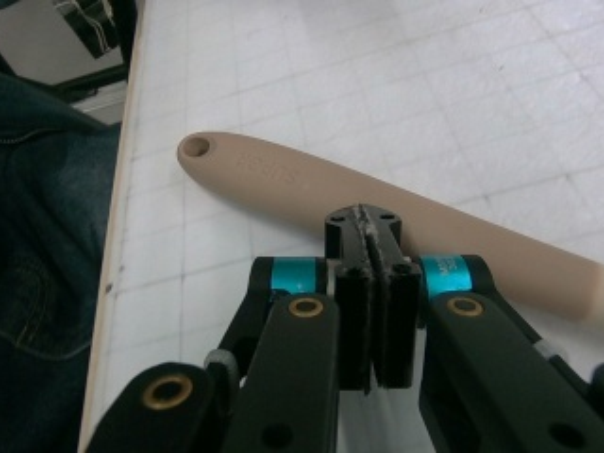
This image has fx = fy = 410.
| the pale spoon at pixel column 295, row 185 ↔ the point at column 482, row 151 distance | 62 millimetres. |
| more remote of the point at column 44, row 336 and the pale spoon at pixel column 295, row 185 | The point at column 44, row 336. |
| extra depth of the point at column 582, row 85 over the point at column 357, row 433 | 34 millimetres. |
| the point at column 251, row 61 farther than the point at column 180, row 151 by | 38 millimetres. |
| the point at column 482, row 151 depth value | 127 millimetres. |
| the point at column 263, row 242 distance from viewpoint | 130 millimetres. |
